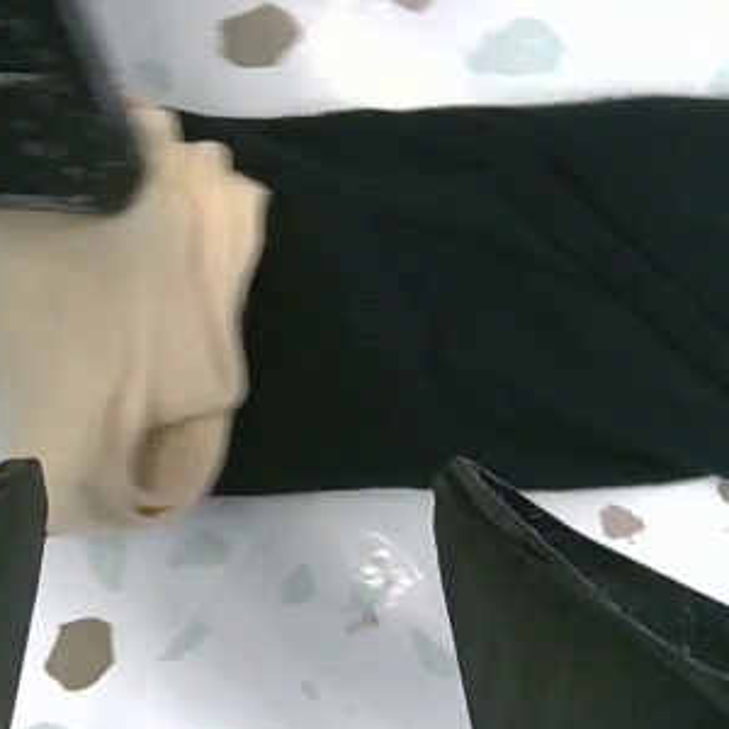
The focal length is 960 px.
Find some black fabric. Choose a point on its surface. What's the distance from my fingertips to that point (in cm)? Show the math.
Where the fingertips would meet: at (234, 480), depth ≈ 14.9 cm
Black fabric: at (625, 290), depth ≈ 19.6 cm
Ahead = object depth - fingertip depth = 19.6 - 14.9 = 4.7 cm
Right of the fingertips ≈ 8.0 cm
Down from the fingertips ≈ -3.3 cm
Distance = √(ahead² + right² + down²) = √(4.7² + 8.0² + (-3.3)²) = 9.8 cm
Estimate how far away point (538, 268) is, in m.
0.196
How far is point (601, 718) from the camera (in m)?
0.081
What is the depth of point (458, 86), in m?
0.195
